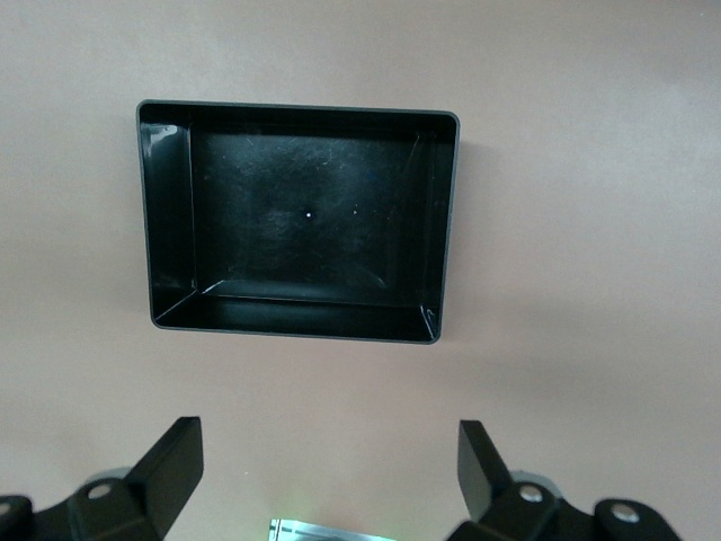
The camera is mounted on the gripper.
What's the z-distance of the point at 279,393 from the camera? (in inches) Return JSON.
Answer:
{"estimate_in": 23.7}
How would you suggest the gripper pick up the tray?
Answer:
Grip one of its side walls by the rim, with one finger inside and one outside, and lift gently to keep it level.
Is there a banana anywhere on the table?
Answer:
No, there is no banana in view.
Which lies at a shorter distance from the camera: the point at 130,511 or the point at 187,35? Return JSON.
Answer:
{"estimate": "point at 130,511"}
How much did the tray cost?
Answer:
Can't tell from the photo.
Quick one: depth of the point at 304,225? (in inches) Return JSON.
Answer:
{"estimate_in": 21.6}
